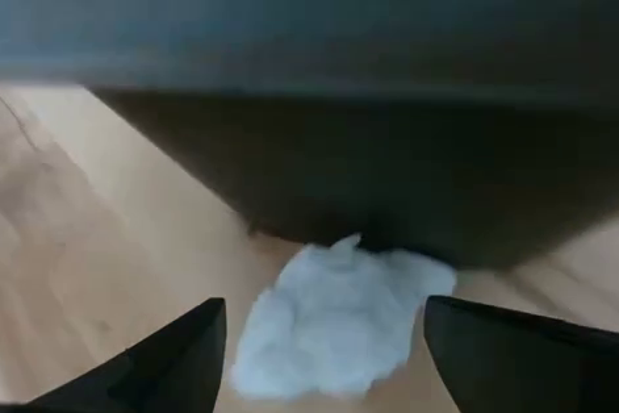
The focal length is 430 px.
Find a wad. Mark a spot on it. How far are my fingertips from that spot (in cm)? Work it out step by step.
Where the fingertips would meet: pixel (327, 312), depth ≈ 10.9 cm
Wad: pixel (339, 326), depth ≈ 13.2 cm
Forward = object depth - fingertip depth = 13.2 - 10.9 = 2.3 cm
Right of the fingertips ≈ 0.6 cm
Down from the fingertips ≈ 0.9 cm
Distance = √(forward² + right² + down²) = √(2.3² + 0.6² + 0.9²) = 2.5 cm
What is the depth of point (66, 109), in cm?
23.4
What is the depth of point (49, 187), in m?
0.21
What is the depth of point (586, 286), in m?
0.15
